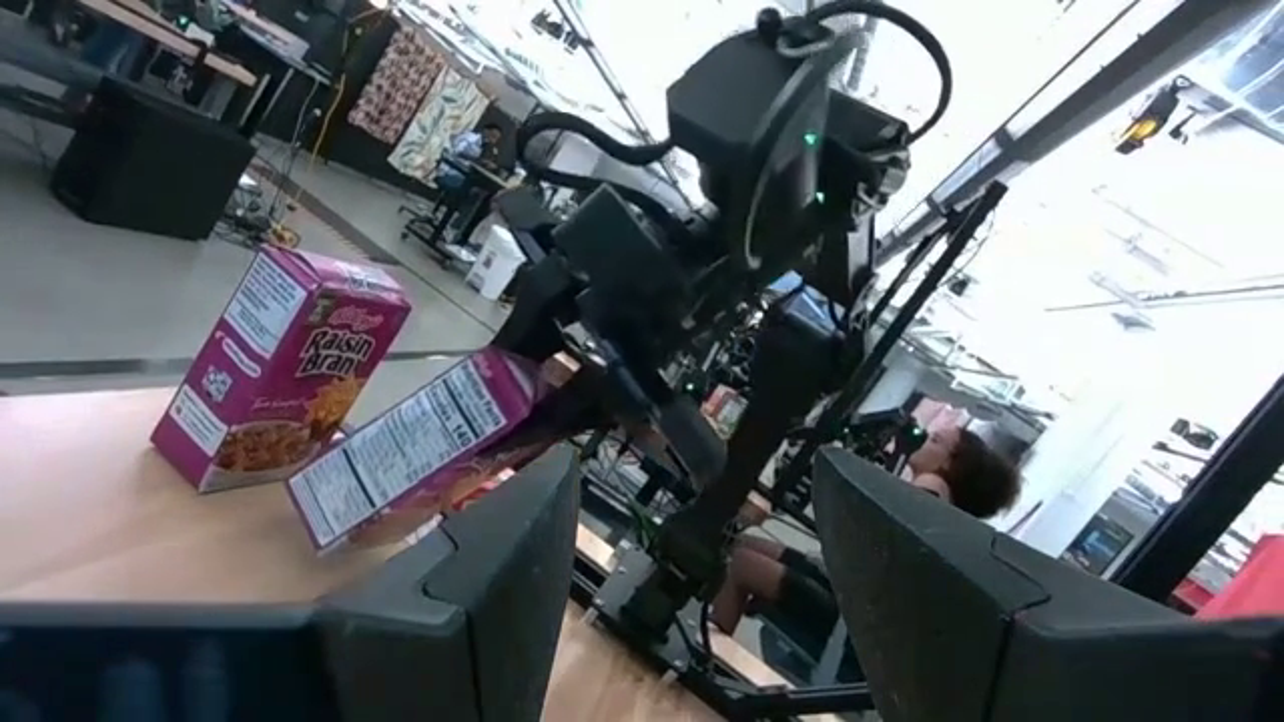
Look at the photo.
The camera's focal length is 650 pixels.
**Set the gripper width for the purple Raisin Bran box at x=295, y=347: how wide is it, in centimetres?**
8.2 centimeters

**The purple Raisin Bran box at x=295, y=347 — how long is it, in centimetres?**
13.0 centimeters

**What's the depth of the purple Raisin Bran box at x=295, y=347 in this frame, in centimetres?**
30.8 centimeters

